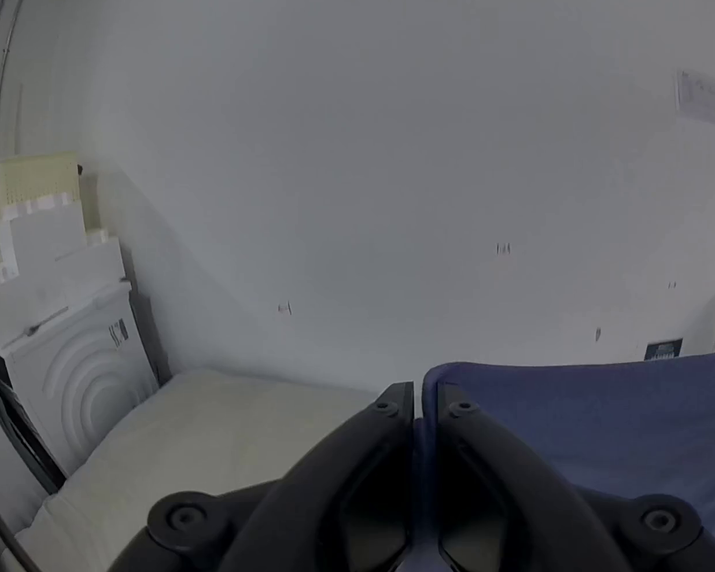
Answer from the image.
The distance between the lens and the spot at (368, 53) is 70.3 cm.
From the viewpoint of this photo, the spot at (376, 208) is 84.3 cm away.
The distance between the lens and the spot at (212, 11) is 74.2 cm.
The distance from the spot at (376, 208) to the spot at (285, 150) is 30.4 cm.
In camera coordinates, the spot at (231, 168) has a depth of 90.0 cm.
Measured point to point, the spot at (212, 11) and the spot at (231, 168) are 53.9 cm apart.
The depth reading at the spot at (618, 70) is 54.5 cm.
